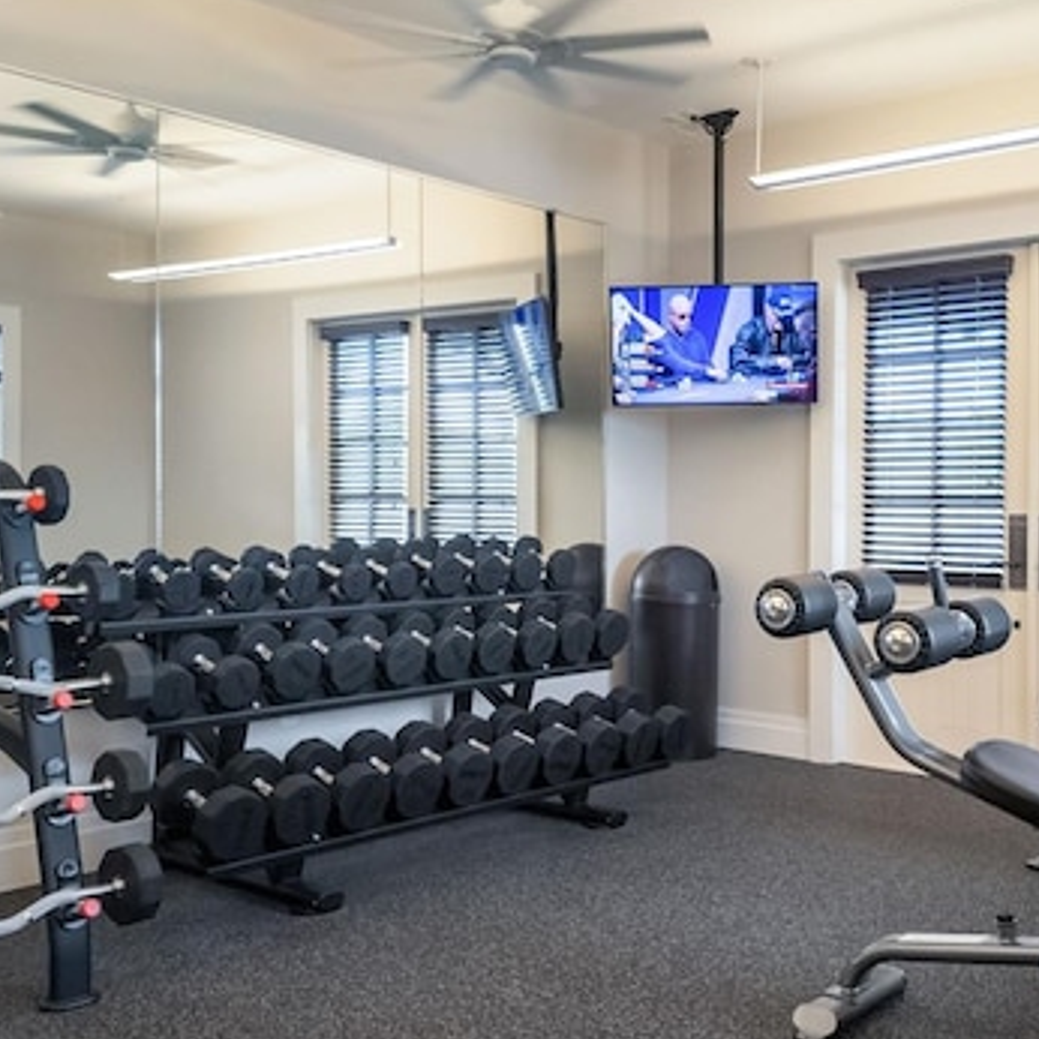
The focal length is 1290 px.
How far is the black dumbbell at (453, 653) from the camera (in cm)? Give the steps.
Edges: (450, 624), (450, 682)
Real size ≈ 19.0 cm
Size in pixels = 682 - 624 = 58 px
Depth = focal length * real size / size in pixels = 1290 * 19.0 / 58 = 422.6 cm
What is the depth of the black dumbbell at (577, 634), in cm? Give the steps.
Edges: (574, 609), (574, 666)
Real size ≈ 20.6 cm
Size in pixels = 666 - 609 = 57 px
Depth = focal length * real size / size in pixels = 1290 * 20.6 / 57 = 466.2 cm
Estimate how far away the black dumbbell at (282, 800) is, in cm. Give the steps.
Edges: (250, 748), (313, 842)
Real size ≈ 31.4 cm
Size in pixels = sqrt((313 - 250)^2 + (842 - 748)^2) = 113 px
Depth = focal length * real size / size in pixels = 1290 * 31.4 / 113 = 358.5 cm
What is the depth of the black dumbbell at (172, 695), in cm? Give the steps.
Edges: (168, 661), (168, 722)
Real size ≈ 16.5 cm
Size in pixels = 722 - 661 = 61 px
Depth = focal length * real size / size in pixels = 1290 * 16.5 / 61 = 348.9 cm
